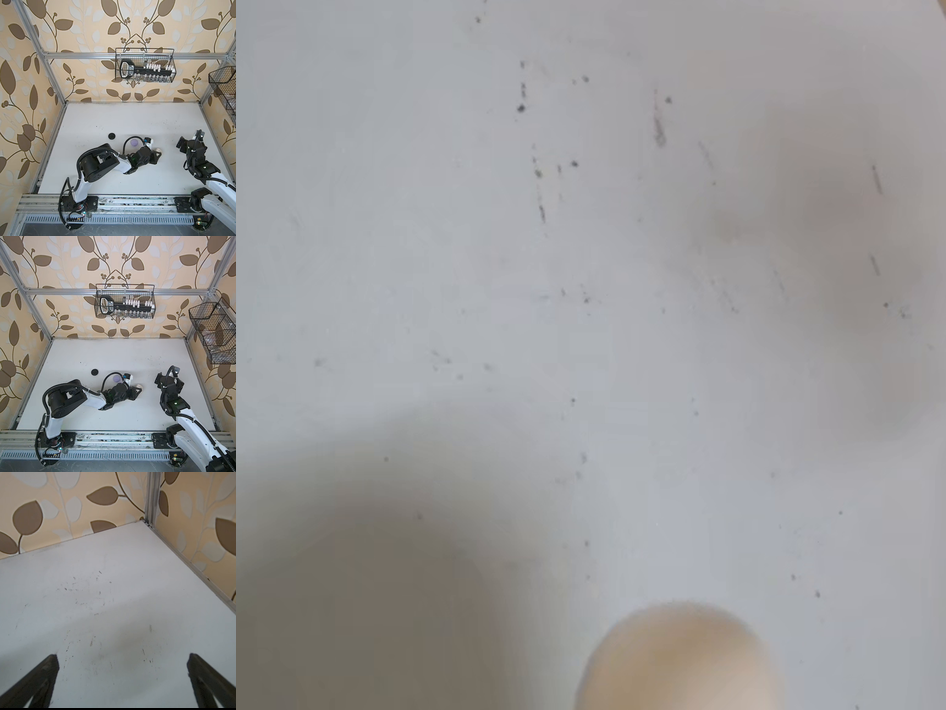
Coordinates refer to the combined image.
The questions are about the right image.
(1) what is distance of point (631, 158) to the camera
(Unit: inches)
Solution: Depth: 8.1 in.
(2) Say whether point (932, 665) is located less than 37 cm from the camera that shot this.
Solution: Yes.
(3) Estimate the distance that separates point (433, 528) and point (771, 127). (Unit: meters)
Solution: Somewhere around 0.175 m.
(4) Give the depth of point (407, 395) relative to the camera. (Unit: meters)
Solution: Approximately 0.143 m.
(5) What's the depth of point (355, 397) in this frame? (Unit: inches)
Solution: I'd estimate 5.4 in.
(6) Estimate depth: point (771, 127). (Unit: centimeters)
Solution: Approximately 25.9 cm.
